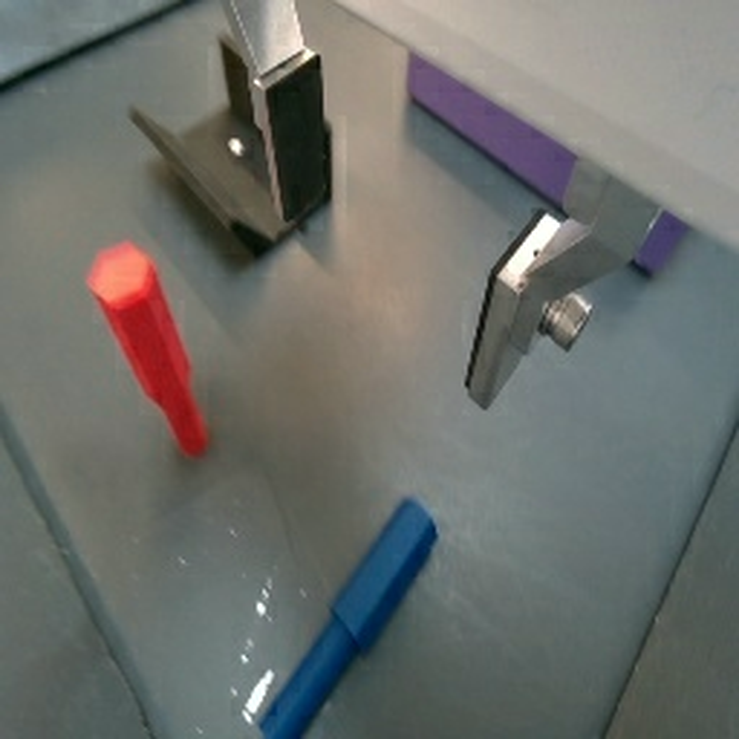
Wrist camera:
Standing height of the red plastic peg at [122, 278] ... 100 mm
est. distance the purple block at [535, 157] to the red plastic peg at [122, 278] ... 291 mm
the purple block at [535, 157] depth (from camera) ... 334 mm
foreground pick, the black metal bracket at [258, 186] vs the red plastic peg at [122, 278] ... The red plastic peg
